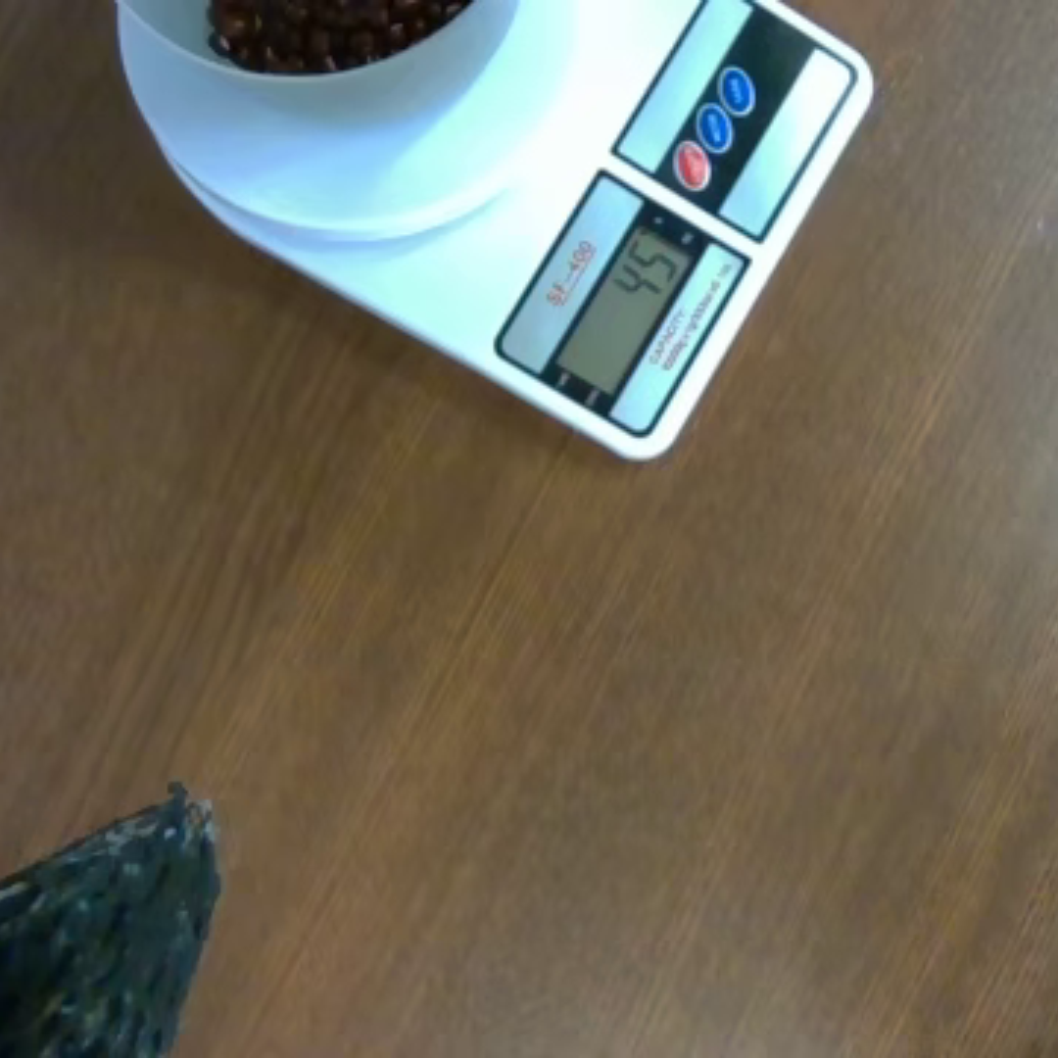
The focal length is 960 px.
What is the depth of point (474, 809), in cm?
30.1
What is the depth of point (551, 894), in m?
0.298
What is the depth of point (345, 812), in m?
0.301
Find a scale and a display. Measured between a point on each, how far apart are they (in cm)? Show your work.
Scale: at (539, 186), depth ≈ 29.7 cm
Display: at (636, 292), depth ≈ 29.9 cm
Offset in the image plane ≈ 4.5 cm
Depth offset = 29.9 − 29.7 = 0.2 cm
Distance = √(offset in the image plane² + depth offset²) = √(4.5² + 0.2²) = 4.5 cm
